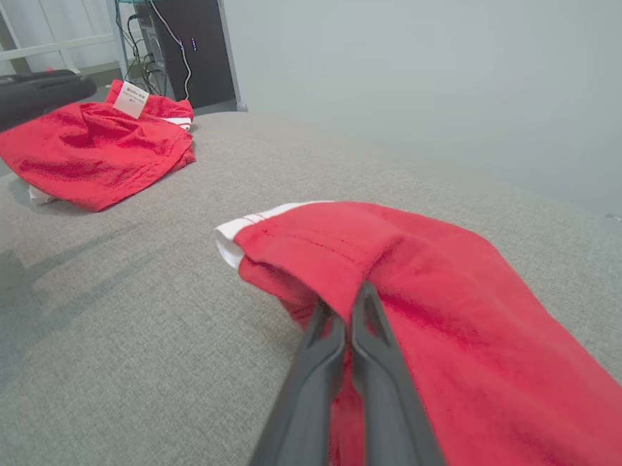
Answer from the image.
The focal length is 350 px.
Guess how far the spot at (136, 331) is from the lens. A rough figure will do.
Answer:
Approximately 212 millimeters
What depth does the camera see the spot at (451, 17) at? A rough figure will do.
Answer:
Approximately 573 millimeters
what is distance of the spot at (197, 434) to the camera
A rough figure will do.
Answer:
Approximately 158 millimeters
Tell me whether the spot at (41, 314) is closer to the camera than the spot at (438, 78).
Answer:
Yes
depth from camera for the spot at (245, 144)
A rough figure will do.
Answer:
Approximately 451 millimeters
